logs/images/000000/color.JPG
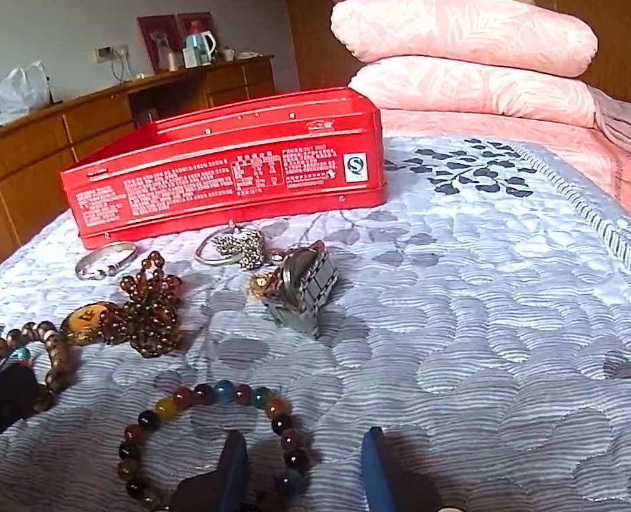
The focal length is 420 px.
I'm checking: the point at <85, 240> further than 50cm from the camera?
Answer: no
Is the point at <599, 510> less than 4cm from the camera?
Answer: no
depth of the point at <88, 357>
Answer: It's roughly 17.8cm from the lens.
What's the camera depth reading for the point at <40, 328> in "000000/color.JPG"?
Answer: Around 19.0cm.
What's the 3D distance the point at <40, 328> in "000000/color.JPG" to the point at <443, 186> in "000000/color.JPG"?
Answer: It's about 29.7cm.
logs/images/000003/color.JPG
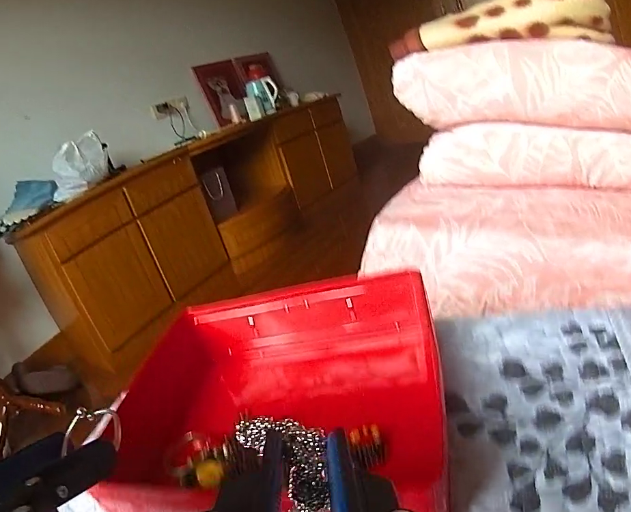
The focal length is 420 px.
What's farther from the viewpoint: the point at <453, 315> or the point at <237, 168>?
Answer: The point at <237, 168>, by depth.
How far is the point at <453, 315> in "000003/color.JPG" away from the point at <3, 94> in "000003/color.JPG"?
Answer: Estimated: 208.1cm.
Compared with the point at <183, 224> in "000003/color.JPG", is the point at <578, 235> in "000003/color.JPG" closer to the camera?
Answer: yes
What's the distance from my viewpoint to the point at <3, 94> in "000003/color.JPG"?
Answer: I'd estimate 148.4cm.
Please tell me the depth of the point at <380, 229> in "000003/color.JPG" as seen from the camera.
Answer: Close to 83.2cm.
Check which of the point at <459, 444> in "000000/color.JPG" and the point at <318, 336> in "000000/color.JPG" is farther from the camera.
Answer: The point at <318, 336> in "000000/color.JPG", by depth.
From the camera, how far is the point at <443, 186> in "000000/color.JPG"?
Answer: Depth: 32.4cm.
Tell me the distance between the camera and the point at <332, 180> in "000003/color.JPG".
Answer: Roughly 278.9cm.
